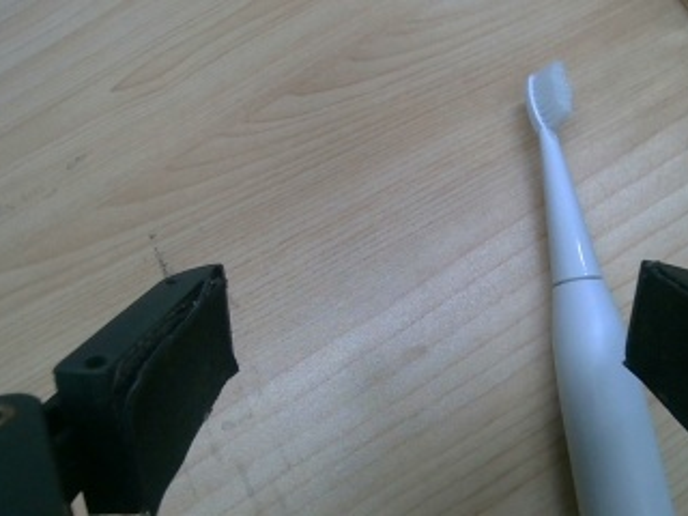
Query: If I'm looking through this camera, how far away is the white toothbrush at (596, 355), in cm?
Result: Approximately 13.5 cm.
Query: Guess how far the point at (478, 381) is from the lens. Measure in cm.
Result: Approximately 15.9 cm.
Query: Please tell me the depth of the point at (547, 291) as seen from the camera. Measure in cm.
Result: Approximately 16.2 cm.
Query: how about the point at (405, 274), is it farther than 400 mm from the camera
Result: No.
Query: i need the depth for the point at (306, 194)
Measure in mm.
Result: Approximately 194 mm.
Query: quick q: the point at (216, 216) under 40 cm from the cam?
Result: Yes.
